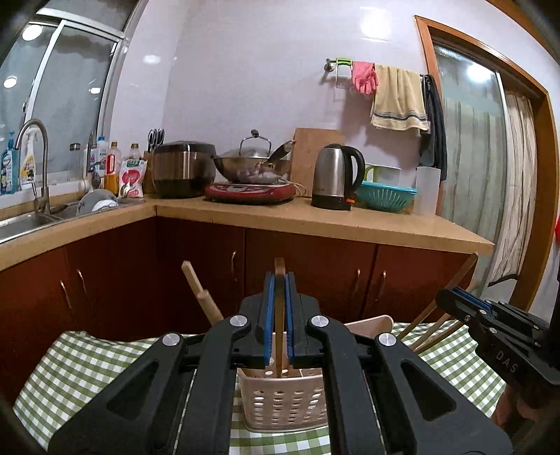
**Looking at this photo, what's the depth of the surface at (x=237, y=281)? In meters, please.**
0.665m

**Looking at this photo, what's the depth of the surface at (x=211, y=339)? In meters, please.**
0.064m

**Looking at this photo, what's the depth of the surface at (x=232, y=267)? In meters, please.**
0.657m

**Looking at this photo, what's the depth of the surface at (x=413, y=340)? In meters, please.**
0.351m

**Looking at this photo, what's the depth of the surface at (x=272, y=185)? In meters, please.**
0.790m

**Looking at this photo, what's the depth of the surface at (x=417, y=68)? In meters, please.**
0.792m

